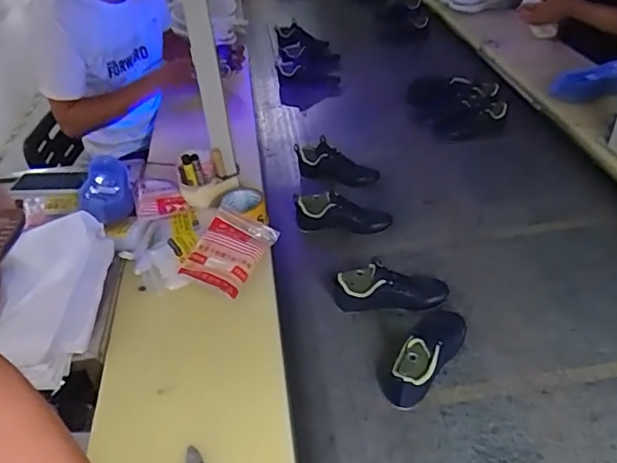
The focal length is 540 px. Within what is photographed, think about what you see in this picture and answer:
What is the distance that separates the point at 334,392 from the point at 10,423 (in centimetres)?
54.9

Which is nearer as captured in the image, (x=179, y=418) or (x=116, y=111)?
(x=179, y=418)

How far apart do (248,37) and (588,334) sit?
1.61m

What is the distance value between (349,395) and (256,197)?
41.8cm

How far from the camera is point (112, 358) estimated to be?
812 millimetres

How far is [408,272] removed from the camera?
98.5 centimetres

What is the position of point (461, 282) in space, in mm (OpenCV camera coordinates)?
(273, 90, 950)

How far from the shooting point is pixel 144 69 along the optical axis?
4.873ft

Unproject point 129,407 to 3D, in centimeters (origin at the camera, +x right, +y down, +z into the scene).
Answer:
(-24.7, 24.3, 74.5)

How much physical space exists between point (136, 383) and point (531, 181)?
90.4cm

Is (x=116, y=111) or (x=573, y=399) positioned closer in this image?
(x=573, y=399)

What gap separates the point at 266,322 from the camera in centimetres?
84.4

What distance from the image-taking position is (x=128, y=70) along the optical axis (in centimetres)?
149.2

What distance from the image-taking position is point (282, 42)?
1914 millimetres

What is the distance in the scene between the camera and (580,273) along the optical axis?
969mm

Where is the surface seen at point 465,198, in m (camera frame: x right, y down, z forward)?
(0.345, -0.071, 1.172)

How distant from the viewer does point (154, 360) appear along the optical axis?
80.7cm

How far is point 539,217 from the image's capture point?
108.5 cm

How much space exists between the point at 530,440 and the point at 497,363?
0.399 feet

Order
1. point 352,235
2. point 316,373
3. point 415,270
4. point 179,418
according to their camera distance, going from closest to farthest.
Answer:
point 179,418, point 316,373, point 415,270, point 352,235

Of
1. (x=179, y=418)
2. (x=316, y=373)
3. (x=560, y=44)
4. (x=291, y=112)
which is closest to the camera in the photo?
(x=179, y=418)

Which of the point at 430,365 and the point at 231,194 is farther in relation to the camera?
the point at 231,194

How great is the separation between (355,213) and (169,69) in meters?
0.71
